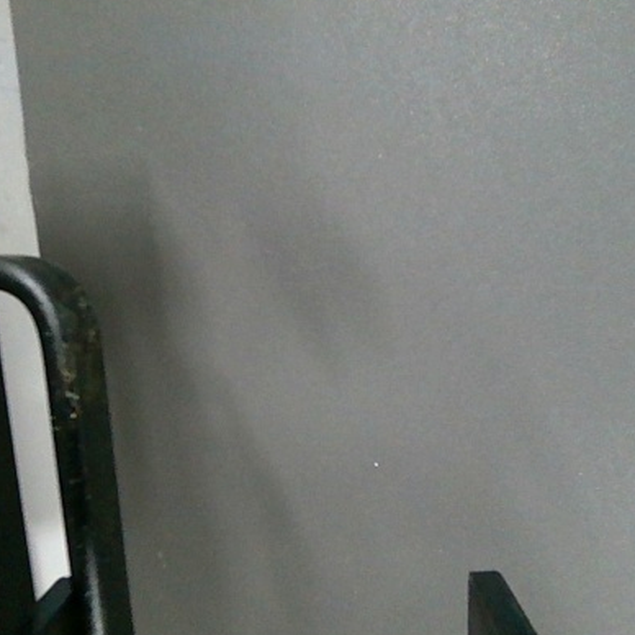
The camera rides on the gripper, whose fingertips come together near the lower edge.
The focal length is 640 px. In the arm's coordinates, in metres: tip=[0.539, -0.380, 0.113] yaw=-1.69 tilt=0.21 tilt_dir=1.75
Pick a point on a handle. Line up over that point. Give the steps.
Handle: at (77, 468)
Where the gripper would land: (356, 474)
Error right in the image ≈ -0.031 m
Error up in the image ≈ 0.050 m
Image right, in the arm's axes = (cos(yaw), sin(yaw)) = (cos(-1.69), sin(-1.69)) = (-0.119, -0.993)
Image up, in the arm's axes = (-sin(yaw), cos(yaw)) = (0.993, -0.119)
Move = error right · image right + error up · image up = -0.031 · (-0.119, -0.993) + 0.050 · (0.993, -0.119) = (0.053, 0.025) m
New position = tip + move = (0.539, -0.380) + (0.053, 0.025) = (0.592, -0.355) m
Length of the move = √(0.053² + 0.025²) = 0.059 m
Lined up before the move (within 0.02 m)? 0.059 ≥ 0.02, so no
